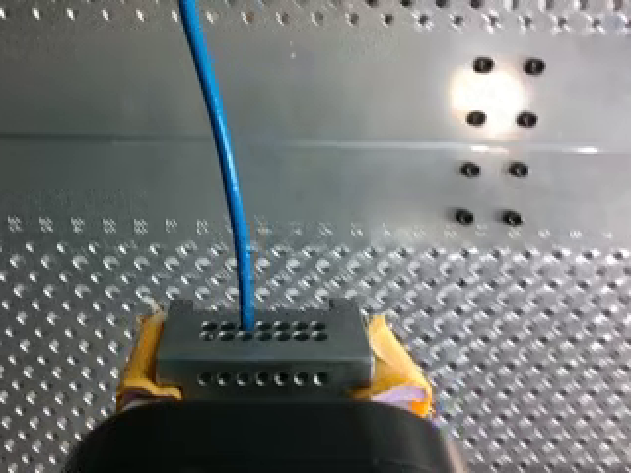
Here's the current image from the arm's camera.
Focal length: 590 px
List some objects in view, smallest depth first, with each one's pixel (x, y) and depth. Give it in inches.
black bolt: [482, 64]; 13.8 in
black bolt: [535, 66]; 13.8 in
black bolt: [478, 117]; 14.1 in
black bolt: [525, 119]; 14.1 in
black bolt: [470, 170]; 14.3 in
black bolt: [517, 168]; 14.4 in
black bolt: [462, 215]; 14.7 in
black bolt: [509, 217]; 14.7 in

